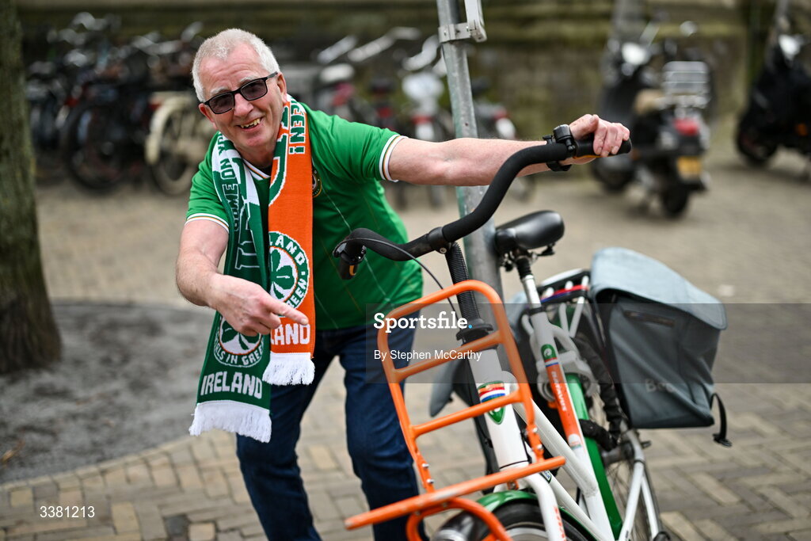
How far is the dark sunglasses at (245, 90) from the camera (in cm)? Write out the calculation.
Edges: (203, 104), (277, 73)
Real size ≈ 16.8 cm
Apparent size = sqrt((277 - 203)^2 + (104 - 73)^2) = 80 px
Focal length ≈ 1130 px
Depth = focal length * real size / apparent size = 1130 * 16.8 / 80 = 237.3 cm
